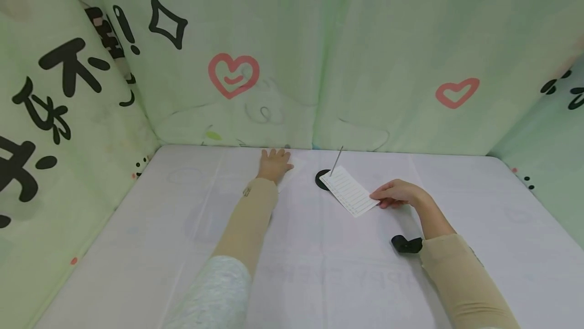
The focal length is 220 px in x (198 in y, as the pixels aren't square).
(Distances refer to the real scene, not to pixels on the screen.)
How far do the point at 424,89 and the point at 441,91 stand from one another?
0.038 m

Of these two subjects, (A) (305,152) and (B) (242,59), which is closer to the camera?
(B) (242,59)

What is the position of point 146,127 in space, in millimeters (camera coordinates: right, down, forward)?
(-364, -108, 586)

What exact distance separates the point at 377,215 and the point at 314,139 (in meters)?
0.273

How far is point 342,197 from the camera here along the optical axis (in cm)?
53.4

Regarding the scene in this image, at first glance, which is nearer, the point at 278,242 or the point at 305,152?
the point at 278,242

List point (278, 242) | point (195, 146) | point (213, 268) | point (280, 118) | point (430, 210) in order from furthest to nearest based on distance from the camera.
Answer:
point (195, 146), point (280, 118), point (278, 242), point (430, 210), point (213, 268)

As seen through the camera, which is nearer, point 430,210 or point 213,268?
point 213,268

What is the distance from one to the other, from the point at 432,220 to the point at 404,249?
0.080 m

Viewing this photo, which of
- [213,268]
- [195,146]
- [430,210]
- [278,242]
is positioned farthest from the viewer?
[195,146]

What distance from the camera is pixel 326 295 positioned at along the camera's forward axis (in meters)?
0.394

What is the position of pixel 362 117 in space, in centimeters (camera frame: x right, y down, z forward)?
(19.9, -13.2, 56.8)

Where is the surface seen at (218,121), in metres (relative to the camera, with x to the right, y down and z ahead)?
(-0.177, -0.128, 0.603)

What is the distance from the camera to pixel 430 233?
15.80 inches

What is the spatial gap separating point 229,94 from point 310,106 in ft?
0.665

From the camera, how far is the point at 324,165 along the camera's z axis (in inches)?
24.03

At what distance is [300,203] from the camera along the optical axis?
0.522m

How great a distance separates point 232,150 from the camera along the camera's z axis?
66.3 cm

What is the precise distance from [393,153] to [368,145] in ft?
0.263

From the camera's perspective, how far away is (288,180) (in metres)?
0.571

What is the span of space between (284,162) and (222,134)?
203 mm

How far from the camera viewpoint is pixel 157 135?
635 millimetres

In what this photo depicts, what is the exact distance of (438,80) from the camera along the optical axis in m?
0.498
